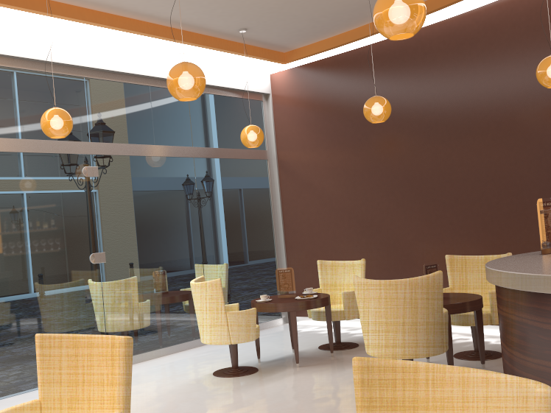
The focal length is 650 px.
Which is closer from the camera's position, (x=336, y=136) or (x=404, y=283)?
(x=404, y=283)

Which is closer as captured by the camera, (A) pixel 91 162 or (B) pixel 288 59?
(A) pixel 91 162

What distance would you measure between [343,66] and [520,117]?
105 inches

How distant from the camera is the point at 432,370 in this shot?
2141 mm

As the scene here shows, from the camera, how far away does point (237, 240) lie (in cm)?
924

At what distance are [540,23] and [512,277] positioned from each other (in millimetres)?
4305

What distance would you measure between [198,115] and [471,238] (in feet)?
12.7

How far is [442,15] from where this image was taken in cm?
817

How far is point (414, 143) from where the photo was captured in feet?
27.8

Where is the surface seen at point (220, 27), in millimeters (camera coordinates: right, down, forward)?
(-684, -2220, 8112)

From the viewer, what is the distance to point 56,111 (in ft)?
19.6

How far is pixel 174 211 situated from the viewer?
8377 millimetres

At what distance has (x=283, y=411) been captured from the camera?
523 centimetres

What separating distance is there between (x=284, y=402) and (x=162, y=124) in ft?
13.9

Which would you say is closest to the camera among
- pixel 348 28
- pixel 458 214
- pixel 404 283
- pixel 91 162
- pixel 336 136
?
pixel 404 283

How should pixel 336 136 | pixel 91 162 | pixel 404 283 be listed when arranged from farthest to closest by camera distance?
pixel 336 136 > pixel 91 162 > pixel 404 283

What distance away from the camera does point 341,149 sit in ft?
30.3

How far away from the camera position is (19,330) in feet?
21.6

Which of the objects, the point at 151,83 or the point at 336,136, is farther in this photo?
the point at 336,136

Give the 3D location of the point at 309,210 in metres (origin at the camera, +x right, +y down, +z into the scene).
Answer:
(0.49, 0.05, 9.62)

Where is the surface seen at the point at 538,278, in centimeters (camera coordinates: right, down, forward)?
(141, 39, 360)

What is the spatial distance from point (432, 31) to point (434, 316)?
4314 millimetres

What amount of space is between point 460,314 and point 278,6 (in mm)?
3953
